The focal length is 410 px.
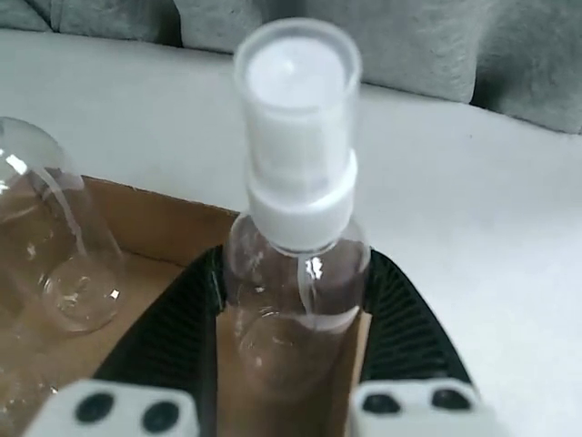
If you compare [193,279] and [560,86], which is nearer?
[193,279]

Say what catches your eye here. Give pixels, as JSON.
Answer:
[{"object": "cardboard box", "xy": [154, 233]}, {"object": "clear bottle", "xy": [296, 272]}]

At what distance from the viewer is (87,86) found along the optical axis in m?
0.308

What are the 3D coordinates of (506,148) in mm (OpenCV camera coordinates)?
(152, -51, 301)

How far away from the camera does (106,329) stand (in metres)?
0.193

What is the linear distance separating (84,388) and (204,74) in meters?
0.293

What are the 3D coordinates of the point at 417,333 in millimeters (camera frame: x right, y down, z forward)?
(29, 27, 98)

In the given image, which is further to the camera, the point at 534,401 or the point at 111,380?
the point at 534,401

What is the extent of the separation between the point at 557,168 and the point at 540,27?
0.355ft

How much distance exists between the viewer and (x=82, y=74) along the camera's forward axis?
1.035 feet

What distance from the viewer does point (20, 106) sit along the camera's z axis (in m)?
0.289

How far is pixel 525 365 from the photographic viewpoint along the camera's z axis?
0.199 meters

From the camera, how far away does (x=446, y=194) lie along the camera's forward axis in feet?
0.880

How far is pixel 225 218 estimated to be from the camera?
185mm

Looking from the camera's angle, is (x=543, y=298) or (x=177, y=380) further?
(x=543, y=298)

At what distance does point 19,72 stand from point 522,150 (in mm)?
381

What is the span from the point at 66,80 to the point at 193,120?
106 mm

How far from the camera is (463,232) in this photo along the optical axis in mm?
249
